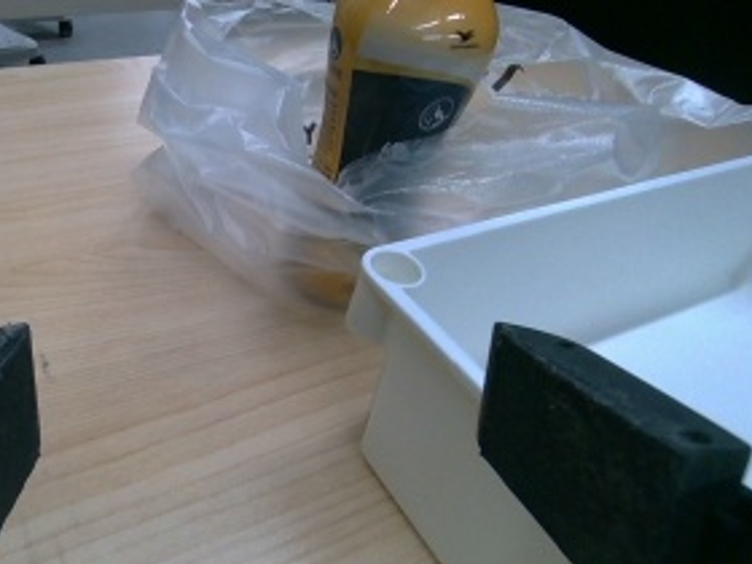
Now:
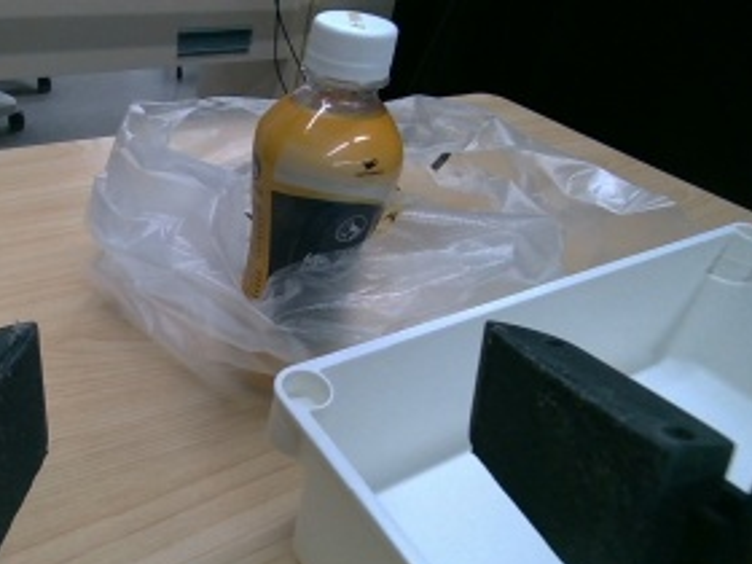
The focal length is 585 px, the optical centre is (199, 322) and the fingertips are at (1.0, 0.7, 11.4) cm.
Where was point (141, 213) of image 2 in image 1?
[203, 104]
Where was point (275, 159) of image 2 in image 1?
[358, 35]
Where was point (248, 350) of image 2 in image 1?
[324, 237]
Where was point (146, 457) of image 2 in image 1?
[204, 360]
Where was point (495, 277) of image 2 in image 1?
[591, 169]
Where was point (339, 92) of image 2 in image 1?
out of view
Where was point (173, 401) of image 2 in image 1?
[229, 308]
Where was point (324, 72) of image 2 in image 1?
out of view
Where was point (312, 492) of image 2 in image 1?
[396, 374]
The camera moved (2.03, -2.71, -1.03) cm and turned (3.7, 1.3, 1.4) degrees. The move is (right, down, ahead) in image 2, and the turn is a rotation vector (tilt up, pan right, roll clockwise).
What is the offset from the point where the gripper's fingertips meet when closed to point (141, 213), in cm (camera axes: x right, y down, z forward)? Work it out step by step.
Same point in image 1: (203, 104)
Lens distortion: small
Without the rotation = (203, 104) rotated by (-3.7, -1.3, -1.4) degrees = (185, 146)
Shift in y = 146 − 213 = -67 px
Pixels from centre = 146 − 322 = -176 px
Depth = (focal length × move down − pixels from centre × move ahead) ÷ shift = (585 × (-2.71) − (-176) × (-1.03)) ÷ (-67) = (-1585.35 − 181.28) ÷ (-67) = -1766.63 ÷ (-67) = 26.4 cm
Right of the camera = (x − centre x) × depth ÷ focal length = (141 − 199) × 26.4 ÷ 585 = -2.6 cm
Down from the camera = (y − centre y) × depth ÷ focal length = (213 − 322) × 26.4 ÷ 585 = -4.9 cm
From the fingertips = (right, down, depth) − fingertips = (-2.6, -4.9, 26.4) − (1.0, 0.7, 11.4) = (-3.6, -5.6, 15.0) cm
Is that point where the fingertips would close? no
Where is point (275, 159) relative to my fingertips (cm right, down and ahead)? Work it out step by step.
Same point in image 1: (358, 35)
Lens distortion: small
Without the rotation = (358, 35) rotated by (-3.7, -1.3, -1.4) degrees = (333, 78)
Shift in y = 78 − 159 = -81 px
Pixels from centre = 78 − 322 = -244 px
Depth = (focal length × move down − pixels from centre × move ahead) ÷ shift = (585 × (-2.71) − (-244) × (-1.03)) ÷ (-81) = (-1585.35 − 251.32) ÷ (-81) = -1836.67 ÷ (-81) = 22.7 cm
Right of the camera = (x − centre x) × depth ÷ focal length = (275 − 199) × 22.7 ÷ 585 = 2.9 cm
Down from the camera = (y − centre y) × depth ÷ focal length = (159 − 322) × 22.7 ÷ 585 = -6.3 cm
From the fingertips = (right, down, depth) − fingertips = (2.9, -6.3, 22.7) − (1.0, 0.7, 11.4) = (1.9, -7.0, 11.3) cm
Is that point where the fingertips would close? no
